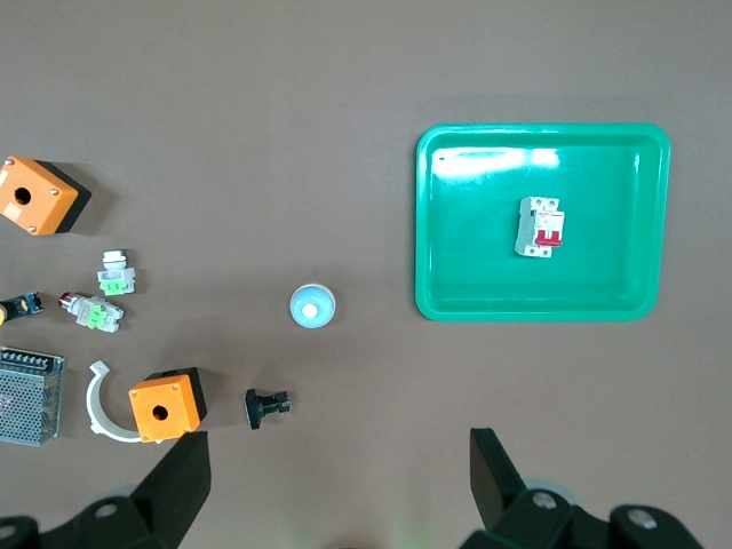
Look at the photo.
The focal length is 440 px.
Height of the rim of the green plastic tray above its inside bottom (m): 0.03 m
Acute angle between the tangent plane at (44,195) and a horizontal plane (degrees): 7°
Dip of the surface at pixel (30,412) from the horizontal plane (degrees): 2°
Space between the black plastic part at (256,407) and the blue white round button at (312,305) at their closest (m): 0.11 m
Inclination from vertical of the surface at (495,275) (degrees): 90°
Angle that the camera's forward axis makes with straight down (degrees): 8°
